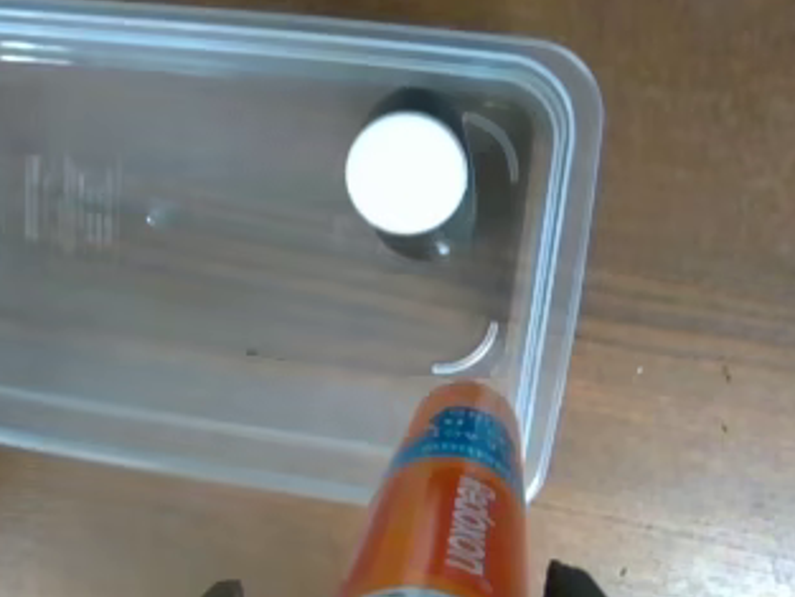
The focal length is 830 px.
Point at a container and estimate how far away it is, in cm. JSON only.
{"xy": [8, 237], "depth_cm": 35.6}
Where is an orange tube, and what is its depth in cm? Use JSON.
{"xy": [445, 539], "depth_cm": 9.9}
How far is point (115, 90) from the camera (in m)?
0.334
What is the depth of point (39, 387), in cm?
36.9
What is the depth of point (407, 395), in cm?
33.8
